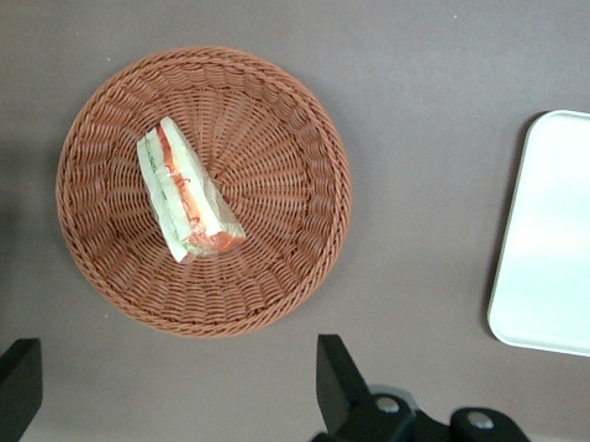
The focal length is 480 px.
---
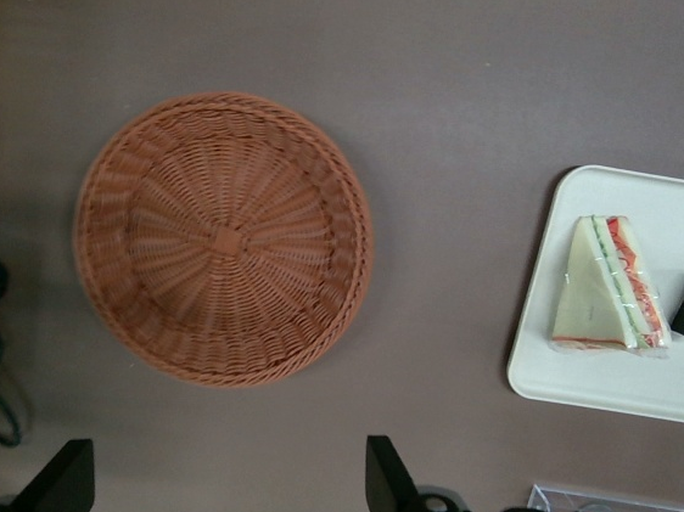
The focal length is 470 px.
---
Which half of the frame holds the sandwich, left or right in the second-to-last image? Left
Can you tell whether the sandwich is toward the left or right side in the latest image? Right
